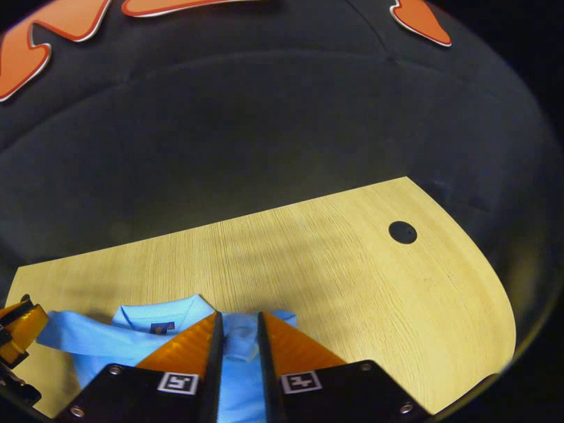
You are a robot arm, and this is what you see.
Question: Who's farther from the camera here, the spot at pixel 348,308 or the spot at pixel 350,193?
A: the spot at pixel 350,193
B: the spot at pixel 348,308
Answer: A

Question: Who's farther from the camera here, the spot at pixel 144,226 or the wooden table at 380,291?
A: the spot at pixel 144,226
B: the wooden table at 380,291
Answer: A

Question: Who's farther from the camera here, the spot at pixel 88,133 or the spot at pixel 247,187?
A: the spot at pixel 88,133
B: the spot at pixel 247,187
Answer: B

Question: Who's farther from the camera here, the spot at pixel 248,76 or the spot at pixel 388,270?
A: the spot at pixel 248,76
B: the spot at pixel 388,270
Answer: B

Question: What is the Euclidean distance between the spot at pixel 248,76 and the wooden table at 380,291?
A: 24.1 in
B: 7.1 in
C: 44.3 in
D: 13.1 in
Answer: D

